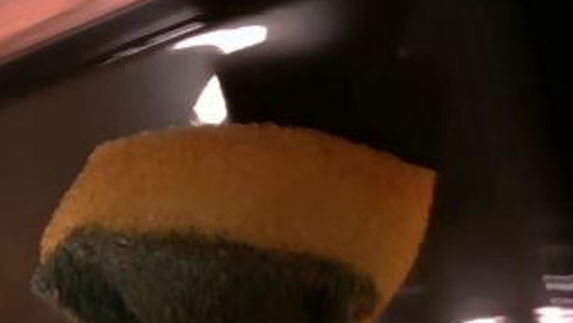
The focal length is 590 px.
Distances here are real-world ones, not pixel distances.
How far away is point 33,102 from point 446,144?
10.7cm

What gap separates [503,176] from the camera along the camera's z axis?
0.491 ft

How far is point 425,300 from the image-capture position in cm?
16.2

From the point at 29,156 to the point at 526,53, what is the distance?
0.128 m

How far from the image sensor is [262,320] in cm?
8.5

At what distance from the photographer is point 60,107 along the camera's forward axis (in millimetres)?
152

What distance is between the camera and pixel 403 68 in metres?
0.143

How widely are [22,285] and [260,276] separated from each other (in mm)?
114

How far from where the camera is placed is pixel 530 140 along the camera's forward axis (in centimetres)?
14.7

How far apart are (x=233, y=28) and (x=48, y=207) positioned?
7.3 centimetres

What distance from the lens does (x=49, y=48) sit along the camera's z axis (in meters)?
0.148

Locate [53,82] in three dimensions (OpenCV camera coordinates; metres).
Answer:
(-0.061, -0.021, 0.150)

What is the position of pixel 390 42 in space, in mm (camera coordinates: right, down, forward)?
(24, -27, 142)

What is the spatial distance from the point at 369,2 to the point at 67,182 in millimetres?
91

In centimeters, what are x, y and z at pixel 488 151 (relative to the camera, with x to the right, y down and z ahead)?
(4.8, -0.2, 14.8)

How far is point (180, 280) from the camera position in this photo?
3.46 inches

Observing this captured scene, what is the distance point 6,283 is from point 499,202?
142 millimetres

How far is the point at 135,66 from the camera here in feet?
0.482
